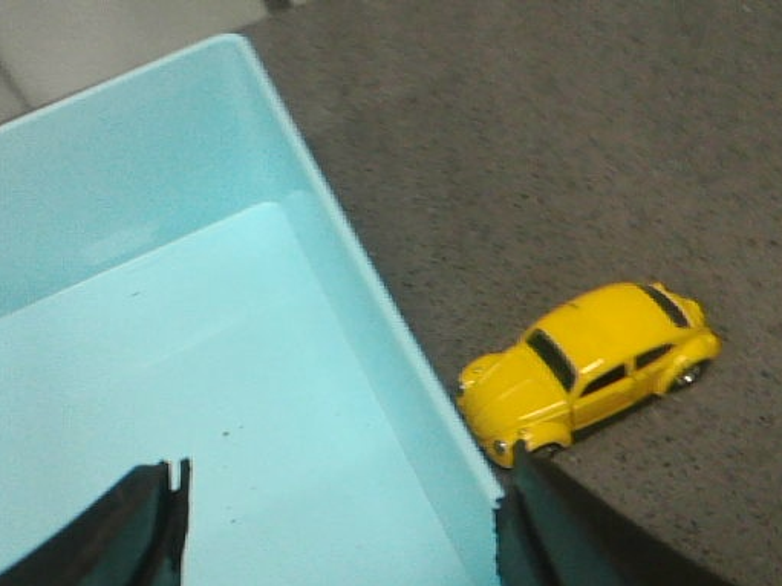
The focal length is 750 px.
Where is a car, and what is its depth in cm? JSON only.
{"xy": [628, 343], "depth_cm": 28.8}
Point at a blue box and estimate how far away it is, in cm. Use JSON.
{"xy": [124, 279], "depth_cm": 41.9}
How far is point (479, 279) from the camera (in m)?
0.364
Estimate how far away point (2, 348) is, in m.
0.409
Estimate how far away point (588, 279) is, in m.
0.350
